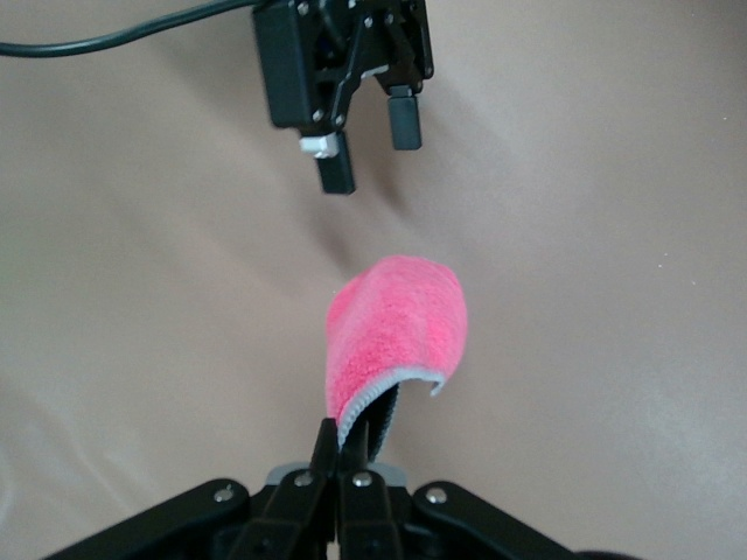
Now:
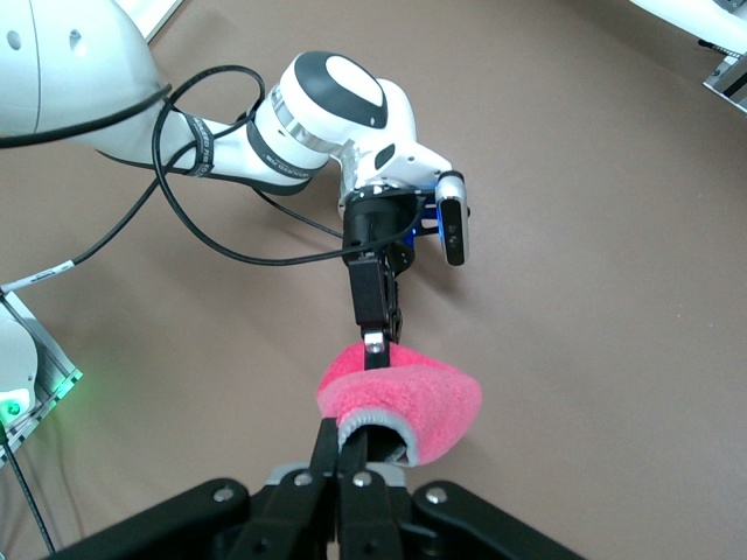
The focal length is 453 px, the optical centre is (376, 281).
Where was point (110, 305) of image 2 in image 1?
out of view
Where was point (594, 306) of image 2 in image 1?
[561, 243]
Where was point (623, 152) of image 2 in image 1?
[642, 47]
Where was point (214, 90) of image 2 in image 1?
out of view
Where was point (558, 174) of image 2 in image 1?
[553, 65]
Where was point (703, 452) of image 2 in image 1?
[643, 423]
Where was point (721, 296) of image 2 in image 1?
[712, 252]
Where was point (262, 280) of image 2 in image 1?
[153, 153]
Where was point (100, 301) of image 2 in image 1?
out of view
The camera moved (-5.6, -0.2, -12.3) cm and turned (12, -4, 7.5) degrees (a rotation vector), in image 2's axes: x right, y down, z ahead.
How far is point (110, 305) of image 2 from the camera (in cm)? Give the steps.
Match in image 1: out of view, so can't triangulate
Depth by eye ~ 68.6 cm
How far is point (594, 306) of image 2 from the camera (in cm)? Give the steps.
Match in image 1: (561, 243)
Lens distortion: small
Corrected for the turn = (561, 243) rotated by (-12, 4, -7.5) degrees = (598, 312)
Disparity in y = 312 - 306 = 6 px, too small to triangulate
Depth by eye ~ 58.2 cm
